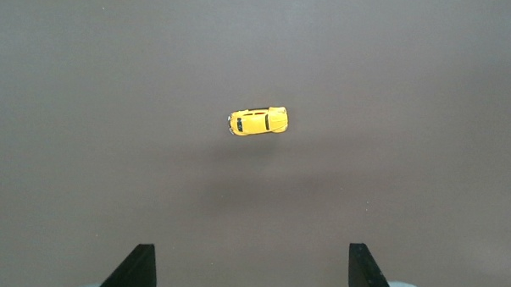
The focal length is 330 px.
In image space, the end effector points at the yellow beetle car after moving up.
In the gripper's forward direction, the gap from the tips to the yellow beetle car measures 43.0 centimeters.
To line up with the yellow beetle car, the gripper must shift left.
